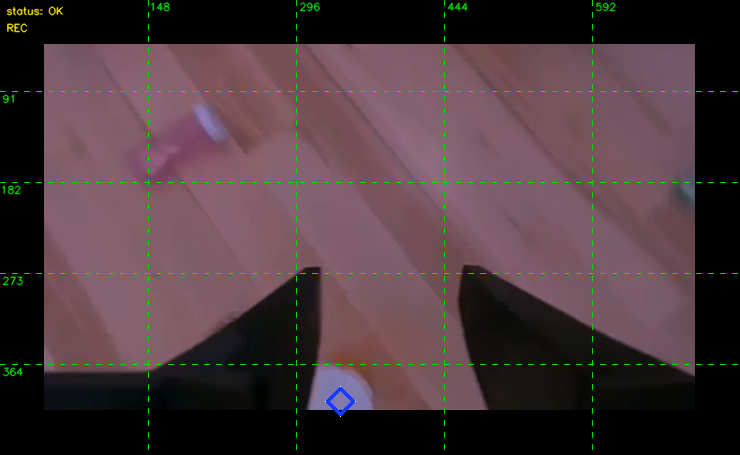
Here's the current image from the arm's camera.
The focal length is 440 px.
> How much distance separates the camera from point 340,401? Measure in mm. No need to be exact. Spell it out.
Two hundred six millimetres.
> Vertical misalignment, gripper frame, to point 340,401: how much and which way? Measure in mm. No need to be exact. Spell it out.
Down by one hundred one millimetres.
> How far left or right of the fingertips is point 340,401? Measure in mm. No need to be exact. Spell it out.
Left by sixteen millimetres.
